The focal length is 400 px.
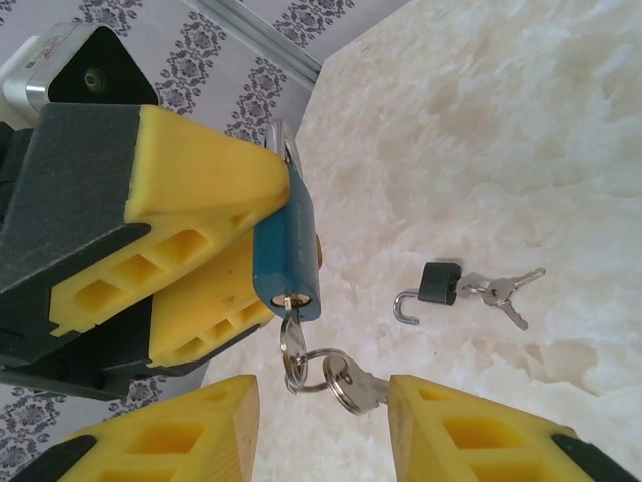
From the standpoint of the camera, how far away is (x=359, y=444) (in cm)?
31.8

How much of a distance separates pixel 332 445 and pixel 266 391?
0.142 meters

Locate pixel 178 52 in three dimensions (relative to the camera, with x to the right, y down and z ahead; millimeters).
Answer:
(-246, -330, 672)

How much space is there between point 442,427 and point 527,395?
0.199 metres

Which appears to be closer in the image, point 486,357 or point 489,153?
point 486,357

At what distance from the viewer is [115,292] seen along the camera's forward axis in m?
0.097

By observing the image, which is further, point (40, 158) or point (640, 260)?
point (640, 260)

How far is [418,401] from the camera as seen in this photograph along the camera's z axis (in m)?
0.076

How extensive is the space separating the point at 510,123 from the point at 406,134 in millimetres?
130

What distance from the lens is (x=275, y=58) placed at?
759mm

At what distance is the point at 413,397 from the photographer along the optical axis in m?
0.077

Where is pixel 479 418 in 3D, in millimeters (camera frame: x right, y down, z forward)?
(29, 31, 71)

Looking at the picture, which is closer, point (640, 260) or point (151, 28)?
point (640, 260)

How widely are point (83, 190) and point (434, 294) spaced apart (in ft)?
0.844

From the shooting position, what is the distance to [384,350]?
1.100 feet

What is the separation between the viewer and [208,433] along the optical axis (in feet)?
0.215

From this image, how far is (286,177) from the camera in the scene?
101 mm
